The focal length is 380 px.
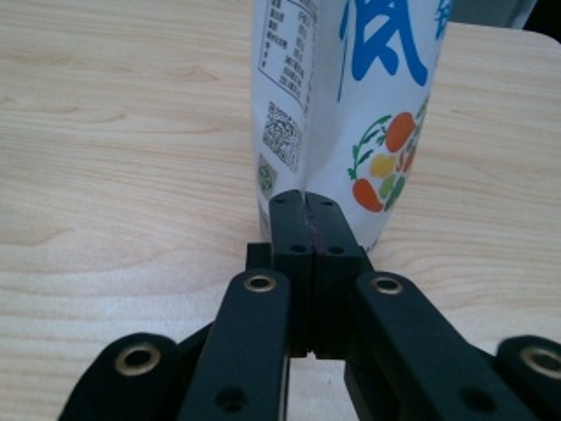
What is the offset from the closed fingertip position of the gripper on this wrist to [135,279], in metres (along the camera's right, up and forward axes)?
(-0.069, -0.024, 0.052)

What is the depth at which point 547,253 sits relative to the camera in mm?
190

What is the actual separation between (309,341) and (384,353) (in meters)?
0.026

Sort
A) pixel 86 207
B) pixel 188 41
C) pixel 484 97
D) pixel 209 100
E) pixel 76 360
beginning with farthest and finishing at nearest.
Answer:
pixel 188 41
pixel 484 97
pixel 209 100
pixel 86 207
pixel 76 360

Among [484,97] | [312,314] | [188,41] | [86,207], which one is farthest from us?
[188,41]

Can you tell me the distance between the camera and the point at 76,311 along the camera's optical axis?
0.152m

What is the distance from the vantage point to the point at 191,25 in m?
0.348

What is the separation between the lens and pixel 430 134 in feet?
0.832

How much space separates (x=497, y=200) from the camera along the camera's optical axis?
214 millimetres

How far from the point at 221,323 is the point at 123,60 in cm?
29.4

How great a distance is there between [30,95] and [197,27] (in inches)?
6.22

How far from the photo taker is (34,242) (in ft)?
0.571

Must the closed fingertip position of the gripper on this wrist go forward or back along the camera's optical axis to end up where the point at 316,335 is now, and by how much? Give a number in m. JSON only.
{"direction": "back", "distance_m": 0.031}

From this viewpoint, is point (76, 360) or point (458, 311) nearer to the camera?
point (76, 360)

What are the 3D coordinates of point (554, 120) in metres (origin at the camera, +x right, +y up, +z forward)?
(0.195, 0.064, 0.275)

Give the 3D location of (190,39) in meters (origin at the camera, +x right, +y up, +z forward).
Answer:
(-0.079, 0.148, 0.328)

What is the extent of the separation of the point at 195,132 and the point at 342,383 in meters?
0.168

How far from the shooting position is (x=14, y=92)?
0.258 metres

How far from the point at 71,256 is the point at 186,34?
24.2 centimetres

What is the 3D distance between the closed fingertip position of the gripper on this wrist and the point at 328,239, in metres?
0.028

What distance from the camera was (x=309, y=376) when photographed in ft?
0.465

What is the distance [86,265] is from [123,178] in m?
0.058

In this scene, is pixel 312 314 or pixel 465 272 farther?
pixel 465 272

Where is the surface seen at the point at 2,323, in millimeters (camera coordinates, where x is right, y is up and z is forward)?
(-110, -45, 147)

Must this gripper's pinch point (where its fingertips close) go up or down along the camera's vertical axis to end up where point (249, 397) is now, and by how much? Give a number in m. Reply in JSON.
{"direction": "down", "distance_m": 0.017}

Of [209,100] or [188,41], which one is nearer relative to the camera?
[209,100]

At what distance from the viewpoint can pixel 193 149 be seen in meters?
0.227
